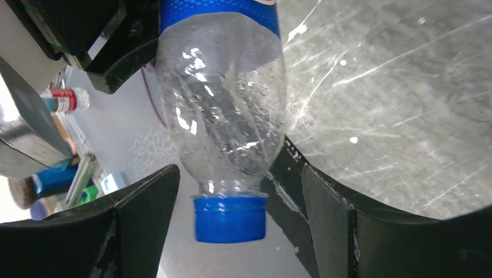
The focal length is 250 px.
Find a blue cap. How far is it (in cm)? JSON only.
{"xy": [230, 216], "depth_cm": 12.2}
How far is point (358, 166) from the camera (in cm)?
34.8
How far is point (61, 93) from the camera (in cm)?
64.8
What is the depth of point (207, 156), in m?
0.129
